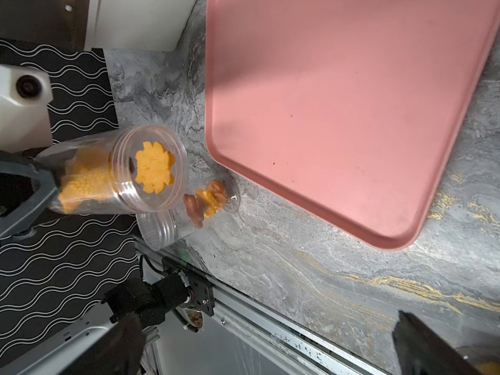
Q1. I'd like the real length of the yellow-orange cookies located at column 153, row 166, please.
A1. 3.8 cm, roughly.

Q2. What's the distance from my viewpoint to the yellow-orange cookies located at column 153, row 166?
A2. Estimated at 20.7 cm.

